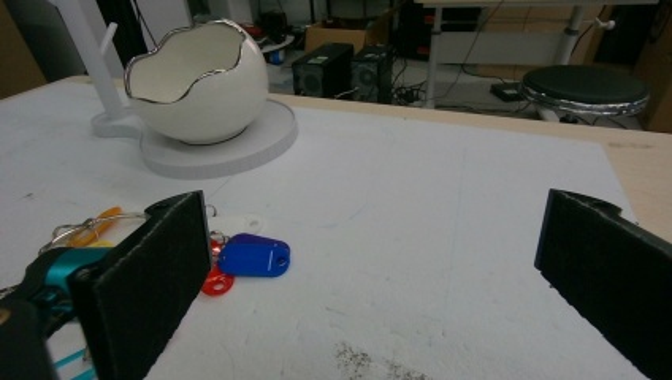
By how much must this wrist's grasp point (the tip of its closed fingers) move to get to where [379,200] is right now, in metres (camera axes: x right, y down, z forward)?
(0.027, 0.002, 0.170)

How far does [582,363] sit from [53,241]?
336mm

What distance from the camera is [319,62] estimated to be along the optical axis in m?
1.615

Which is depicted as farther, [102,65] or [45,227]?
[102,65]

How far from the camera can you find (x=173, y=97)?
1.218 feet

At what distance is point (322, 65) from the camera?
5.206 ft

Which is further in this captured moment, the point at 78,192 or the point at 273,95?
the point at 273,95

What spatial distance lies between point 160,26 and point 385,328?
1.855 meters

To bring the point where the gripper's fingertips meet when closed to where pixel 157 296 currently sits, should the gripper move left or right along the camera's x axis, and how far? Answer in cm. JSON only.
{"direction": "left", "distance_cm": 4.3}

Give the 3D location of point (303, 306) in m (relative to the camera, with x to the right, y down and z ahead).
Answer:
(-0.019, 0.070, 0.204)

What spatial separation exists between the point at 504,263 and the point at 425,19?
2764mm

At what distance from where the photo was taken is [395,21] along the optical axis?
2.690 m

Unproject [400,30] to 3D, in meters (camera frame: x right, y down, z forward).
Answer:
(0.502, -1.240, 2.680)

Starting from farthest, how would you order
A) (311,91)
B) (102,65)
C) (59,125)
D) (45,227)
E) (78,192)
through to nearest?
(311,91) → (59,125) → (102,65) → (78,192) → (45,227)

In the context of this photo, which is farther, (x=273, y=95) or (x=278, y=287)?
(x=273, y=95)

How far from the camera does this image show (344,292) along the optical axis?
0.694 ft

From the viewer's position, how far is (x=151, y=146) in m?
0.348

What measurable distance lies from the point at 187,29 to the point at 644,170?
0.477 m

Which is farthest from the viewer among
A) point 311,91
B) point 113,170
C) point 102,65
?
point 311,91

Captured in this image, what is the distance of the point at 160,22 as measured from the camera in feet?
5.260

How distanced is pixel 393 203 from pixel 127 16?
4.888 ft

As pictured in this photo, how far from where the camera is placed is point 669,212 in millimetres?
275

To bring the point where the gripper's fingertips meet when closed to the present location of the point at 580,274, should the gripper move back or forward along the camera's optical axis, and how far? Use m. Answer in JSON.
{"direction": "back", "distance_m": 0.038}

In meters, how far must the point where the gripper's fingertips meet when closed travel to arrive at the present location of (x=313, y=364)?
0.107

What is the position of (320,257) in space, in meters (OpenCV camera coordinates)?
(-0.010, 0.046, 0.235)

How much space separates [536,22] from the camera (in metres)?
2.007

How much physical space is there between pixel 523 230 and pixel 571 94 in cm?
88.7
